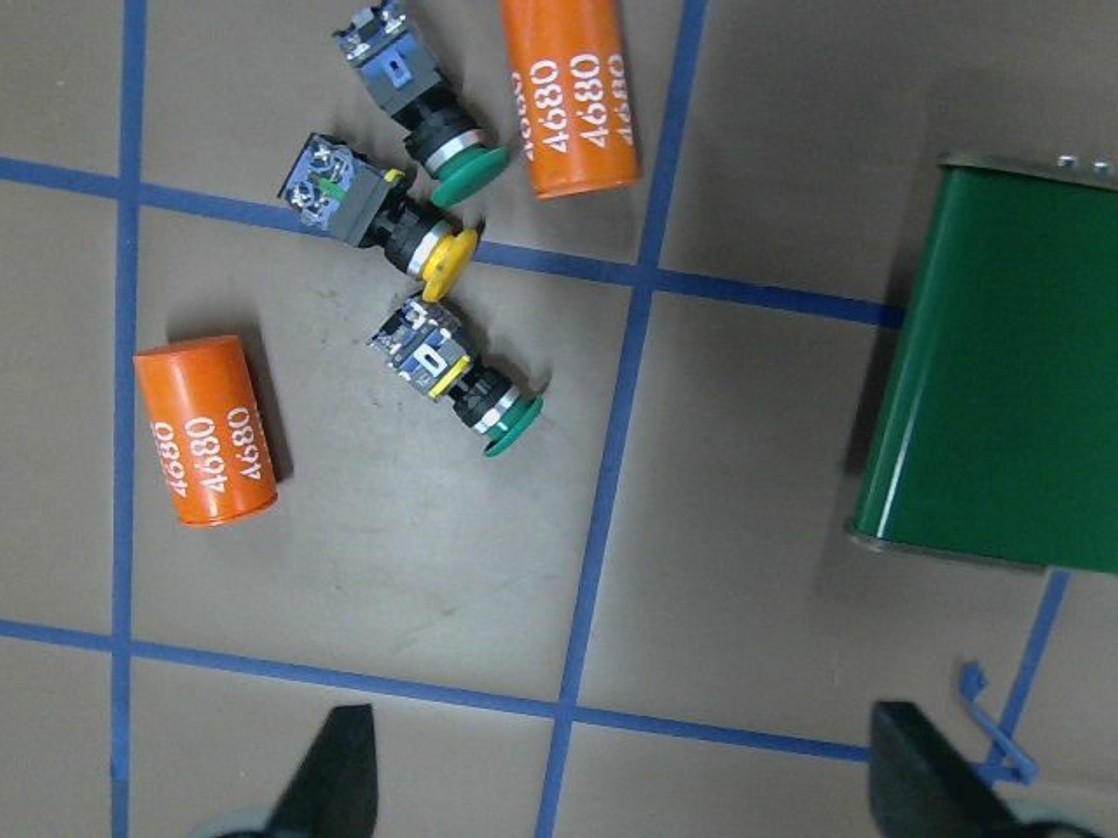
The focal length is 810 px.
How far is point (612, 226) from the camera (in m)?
0.373
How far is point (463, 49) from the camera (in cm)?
35.3
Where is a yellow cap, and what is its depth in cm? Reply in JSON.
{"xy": [448, 261], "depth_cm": 34.1}
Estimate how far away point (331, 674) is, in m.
0.434
